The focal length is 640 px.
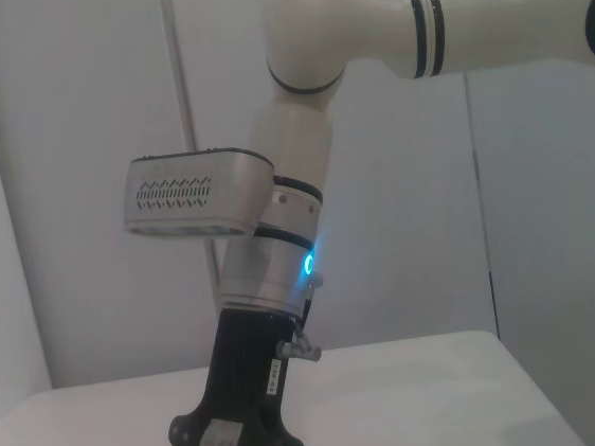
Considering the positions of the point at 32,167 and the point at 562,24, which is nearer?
the point at 562,24

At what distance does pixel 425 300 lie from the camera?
88.4 centimetres

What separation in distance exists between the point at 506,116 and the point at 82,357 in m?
0.647

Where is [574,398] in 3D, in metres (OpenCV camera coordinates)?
(0.319, 0.203, 0.743)

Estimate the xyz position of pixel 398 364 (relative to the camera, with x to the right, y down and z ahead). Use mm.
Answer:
(115, 161, 728)

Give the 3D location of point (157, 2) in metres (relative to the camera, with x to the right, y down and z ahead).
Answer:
(-0.176, -0.277, 0.824)

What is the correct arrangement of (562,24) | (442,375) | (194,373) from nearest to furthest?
1. (562,24)
2. (442,375)
3. (194,373)

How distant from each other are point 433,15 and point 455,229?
499 millimetres

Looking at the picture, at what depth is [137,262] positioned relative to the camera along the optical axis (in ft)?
2.847

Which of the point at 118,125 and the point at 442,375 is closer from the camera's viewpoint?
the point at 442,375

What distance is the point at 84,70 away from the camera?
33.14 inches

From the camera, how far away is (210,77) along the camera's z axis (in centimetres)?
83.5

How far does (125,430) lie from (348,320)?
0.337m

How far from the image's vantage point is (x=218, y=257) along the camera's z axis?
862 millimetres

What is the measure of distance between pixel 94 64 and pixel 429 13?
549 millimetres

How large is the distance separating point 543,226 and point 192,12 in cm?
50.6

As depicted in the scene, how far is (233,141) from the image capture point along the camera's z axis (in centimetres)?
84.9

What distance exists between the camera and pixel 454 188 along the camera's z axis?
0.873 metres

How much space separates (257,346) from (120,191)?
52.0 cm

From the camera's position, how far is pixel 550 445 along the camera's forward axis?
51.0 cm

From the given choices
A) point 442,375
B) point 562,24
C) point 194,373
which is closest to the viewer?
point 562,24

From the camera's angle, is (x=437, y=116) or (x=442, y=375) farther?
(x=437, y=116)

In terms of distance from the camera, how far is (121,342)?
884 mm
